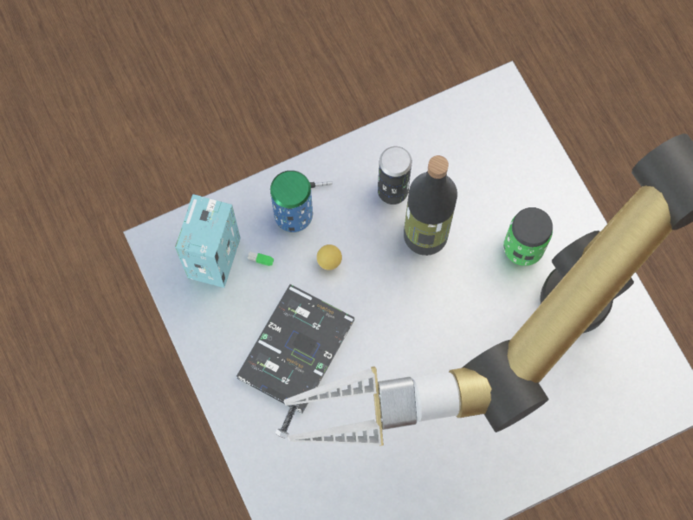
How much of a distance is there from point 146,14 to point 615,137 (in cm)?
121.0

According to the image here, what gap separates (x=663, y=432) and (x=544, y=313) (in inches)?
17.38

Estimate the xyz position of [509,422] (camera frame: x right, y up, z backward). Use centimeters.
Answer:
(22.2, -22.1, -165.1)

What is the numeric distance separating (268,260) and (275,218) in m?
0.07

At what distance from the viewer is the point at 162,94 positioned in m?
3.00

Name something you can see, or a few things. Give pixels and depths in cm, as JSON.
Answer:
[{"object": "can", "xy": [292, 200], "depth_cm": 193.9}, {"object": "box", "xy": [208, 241], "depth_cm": 187.7}]

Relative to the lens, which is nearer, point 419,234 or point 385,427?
point 385,427

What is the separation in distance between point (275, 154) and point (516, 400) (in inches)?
57.14

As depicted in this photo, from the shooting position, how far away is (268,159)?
2.94m

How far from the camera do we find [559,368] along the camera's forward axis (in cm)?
197.6

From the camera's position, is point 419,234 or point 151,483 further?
point 151,483

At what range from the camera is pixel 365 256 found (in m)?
2.04

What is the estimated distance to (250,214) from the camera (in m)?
2.06

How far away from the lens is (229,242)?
1.96 m

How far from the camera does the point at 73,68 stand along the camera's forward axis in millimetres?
3019

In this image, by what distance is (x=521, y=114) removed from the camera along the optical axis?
2.12 metres

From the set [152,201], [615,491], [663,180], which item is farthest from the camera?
[152,201]

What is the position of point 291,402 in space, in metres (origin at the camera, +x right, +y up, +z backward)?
(-0.073, -0.189, -1.605)
